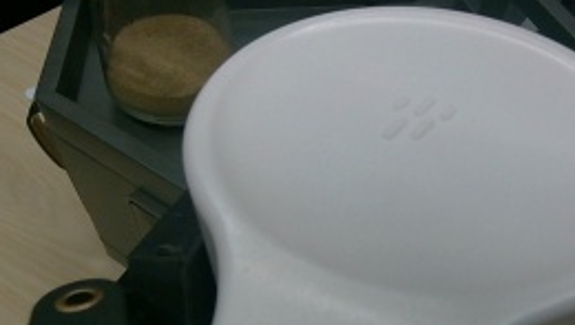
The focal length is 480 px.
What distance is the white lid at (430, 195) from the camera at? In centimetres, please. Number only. 6.6
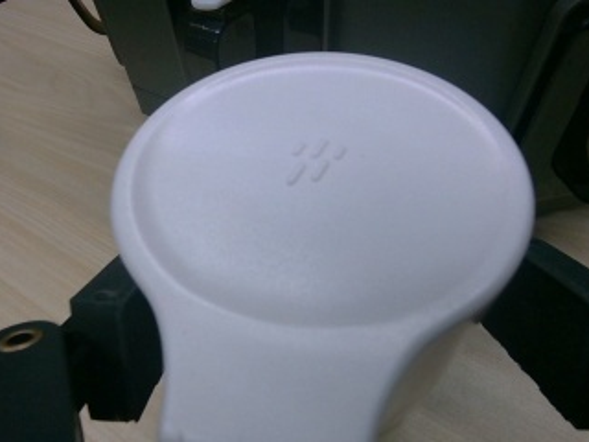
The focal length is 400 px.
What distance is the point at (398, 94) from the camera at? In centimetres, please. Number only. 8.0
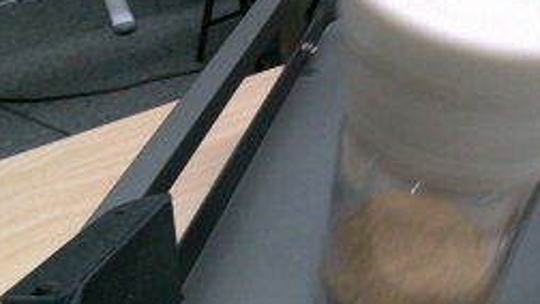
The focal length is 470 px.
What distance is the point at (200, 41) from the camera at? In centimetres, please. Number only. 175.3
